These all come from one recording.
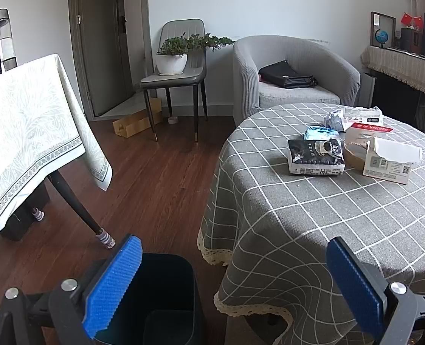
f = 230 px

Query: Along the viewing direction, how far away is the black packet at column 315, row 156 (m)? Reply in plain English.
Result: It's about 0.273 m away.
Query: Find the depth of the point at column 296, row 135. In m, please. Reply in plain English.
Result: Close to 0.382 m.
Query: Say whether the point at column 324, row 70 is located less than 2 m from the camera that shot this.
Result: Yes.
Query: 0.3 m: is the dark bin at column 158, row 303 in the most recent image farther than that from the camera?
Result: Yes.
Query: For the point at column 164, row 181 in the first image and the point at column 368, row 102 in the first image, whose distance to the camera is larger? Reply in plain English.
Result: The point at column 368, row 102 in the first image is the more distant one.
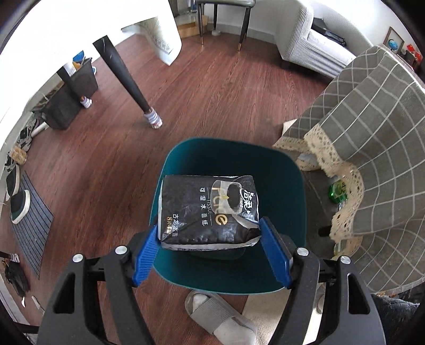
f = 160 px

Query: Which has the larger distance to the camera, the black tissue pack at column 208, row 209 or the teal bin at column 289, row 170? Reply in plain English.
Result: It would be the teal bin.
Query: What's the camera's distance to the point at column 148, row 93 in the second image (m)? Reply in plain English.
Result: Depth: 0.703 m.
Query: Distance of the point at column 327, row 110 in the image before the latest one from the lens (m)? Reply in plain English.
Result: 0.488 m or so.
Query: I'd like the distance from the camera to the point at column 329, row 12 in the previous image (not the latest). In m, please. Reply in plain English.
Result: 1.269 m.
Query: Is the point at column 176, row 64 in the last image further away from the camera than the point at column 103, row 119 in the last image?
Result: Yes.
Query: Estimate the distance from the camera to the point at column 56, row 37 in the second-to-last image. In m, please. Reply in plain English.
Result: 1.490 m from the camera.
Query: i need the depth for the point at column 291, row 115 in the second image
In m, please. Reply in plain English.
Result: 0.680 m, roughly.
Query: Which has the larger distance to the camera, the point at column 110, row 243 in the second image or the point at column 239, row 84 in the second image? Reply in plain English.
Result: The point at column 239, row 84 in the second image.
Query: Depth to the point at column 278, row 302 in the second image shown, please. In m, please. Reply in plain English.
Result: Roughly 0.373 m.
